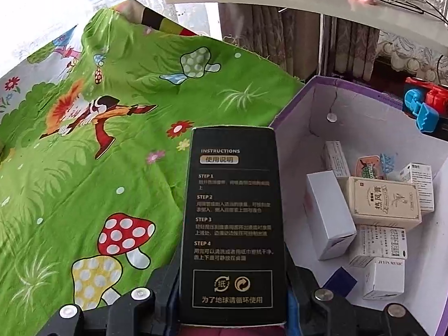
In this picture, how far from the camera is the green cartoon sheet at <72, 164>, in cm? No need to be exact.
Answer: 30 cm
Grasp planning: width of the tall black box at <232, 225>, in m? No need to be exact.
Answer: 0.04 m
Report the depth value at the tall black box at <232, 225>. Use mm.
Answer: 91 mm
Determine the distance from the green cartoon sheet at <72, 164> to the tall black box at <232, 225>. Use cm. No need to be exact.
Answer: 31 cm
